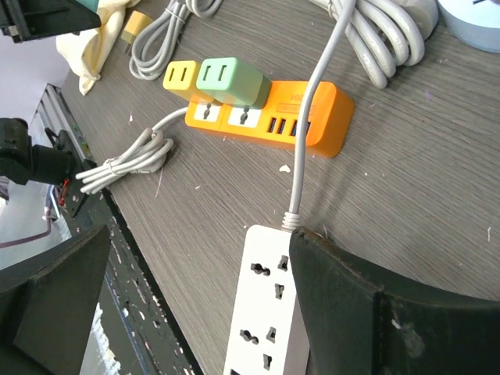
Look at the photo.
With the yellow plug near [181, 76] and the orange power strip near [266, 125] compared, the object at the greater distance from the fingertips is the yellow plug.
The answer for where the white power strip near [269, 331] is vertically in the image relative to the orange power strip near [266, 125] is down.
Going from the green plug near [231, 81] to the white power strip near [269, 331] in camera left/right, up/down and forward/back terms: 25 mm right, 176 mm down and 15 mm back.
